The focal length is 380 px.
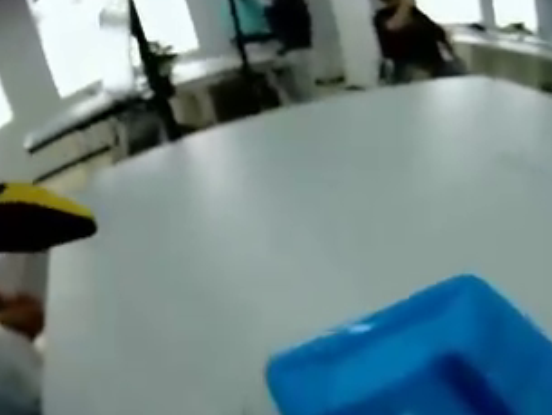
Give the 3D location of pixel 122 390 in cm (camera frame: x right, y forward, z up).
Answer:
(-9.9, 21.0, -11.4)

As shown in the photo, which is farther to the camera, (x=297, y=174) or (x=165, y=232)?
(x=297, y=174)

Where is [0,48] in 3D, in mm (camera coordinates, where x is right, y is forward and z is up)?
(-2720, 3023, 1895)

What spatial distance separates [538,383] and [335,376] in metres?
0.101

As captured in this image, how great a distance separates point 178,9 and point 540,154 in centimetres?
405.0

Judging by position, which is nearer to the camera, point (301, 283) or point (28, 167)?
point (301, 283)

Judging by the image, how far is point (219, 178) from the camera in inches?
19.82

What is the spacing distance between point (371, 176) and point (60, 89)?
4054 mm

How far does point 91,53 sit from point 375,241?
4105 millimetres

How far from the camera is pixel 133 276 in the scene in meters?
0.328

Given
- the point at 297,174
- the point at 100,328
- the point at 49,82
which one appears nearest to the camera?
the point at 100,328

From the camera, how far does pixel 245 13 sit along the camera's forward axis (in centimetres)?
170.4

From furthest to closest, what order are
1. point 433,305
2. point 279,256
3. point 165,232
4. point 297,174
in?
point 297,174 > point 165,232 > point 279,256 > point 433,305

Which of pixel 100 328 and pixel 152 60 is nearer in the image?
pixel 100 328

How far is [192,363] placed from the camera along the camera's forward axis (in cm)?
22.4

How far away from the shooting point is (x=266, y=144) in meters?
0.597

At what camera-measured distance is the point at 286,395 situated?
13.7cm

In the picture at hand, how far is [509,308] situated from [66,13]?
4.346 meters

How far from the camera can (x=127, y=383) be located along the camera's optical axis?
215 mm

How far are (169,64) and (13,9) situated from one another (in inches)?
81.53

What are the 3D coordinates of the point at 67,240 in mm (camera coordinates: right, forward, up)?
(-84, 140, -10)

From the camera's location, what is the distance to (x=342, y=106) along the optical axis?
2.465 ft

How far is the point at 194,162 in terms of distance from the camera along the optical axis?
23.09 inches
